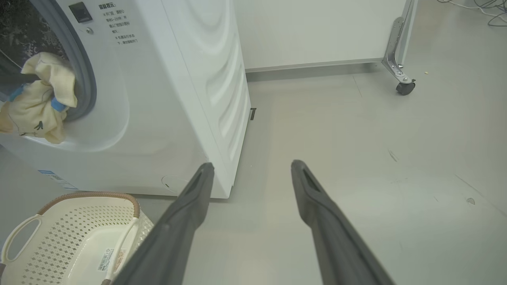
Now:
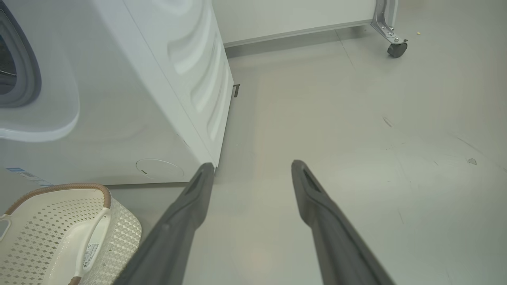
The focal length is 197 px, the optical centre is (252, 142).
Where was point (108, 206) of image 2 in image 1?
[137, 216]
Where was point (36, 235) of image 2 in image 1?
[61, 236]
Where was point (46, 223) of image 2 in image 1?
[71, 225]
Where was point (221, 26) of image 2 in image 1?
[243, 54]
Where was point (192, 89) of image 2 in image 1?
[220, 117]
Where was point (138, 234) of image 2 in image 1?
hidden
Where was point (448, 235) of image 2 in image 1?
[444, 269]
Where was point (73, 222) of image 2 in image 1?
[94, 226]
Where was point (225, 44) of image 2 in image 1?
[247, 70]
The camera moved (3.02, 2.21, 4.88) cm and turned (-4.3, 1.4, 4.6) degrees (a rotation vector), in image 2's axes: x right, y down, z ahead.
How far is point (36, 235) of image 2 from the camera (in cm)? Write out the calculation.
Same point in image 1: (61, 236)
Lens distortion: too large to triangulate
Estimated depth ≈ 43.5 cm
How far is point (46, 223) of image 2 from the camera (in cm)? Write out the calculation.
Same point in image 1: (71, 225)
Lens distortion: too large to triangulate
Estimated depth ≈ 45.5 cm
